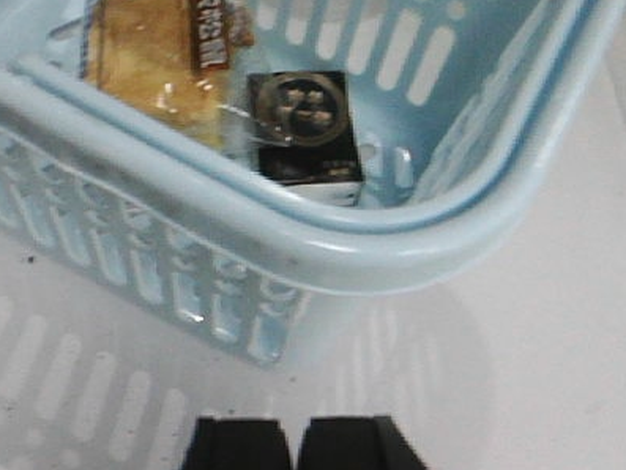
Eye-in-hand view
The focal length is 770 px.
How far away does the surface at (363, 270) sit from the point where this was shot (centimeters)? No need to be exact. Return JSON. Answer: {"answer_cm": 20}
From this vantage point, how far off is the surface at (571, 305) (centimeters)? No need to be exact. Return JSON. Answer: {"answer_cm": 41}
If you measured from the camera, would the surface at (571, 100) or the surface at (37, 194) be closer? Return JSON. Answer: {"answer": "surface at (571, 100)"}
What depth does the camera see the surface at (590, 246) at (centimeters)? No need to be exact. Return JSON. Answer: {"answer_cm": 43}
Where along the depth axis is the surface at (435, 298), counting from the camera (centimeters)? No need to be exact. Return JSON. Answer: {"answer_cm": 40}
